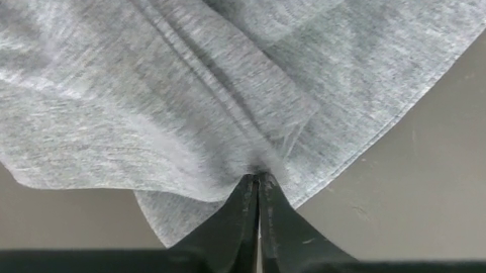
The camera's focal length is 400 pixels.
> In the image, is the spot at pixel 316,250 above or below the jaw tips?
below
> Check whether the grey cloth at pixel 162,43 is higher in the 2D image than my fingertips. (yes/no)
yes
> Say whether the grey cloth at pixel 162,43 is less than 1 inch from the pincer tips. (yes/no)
no
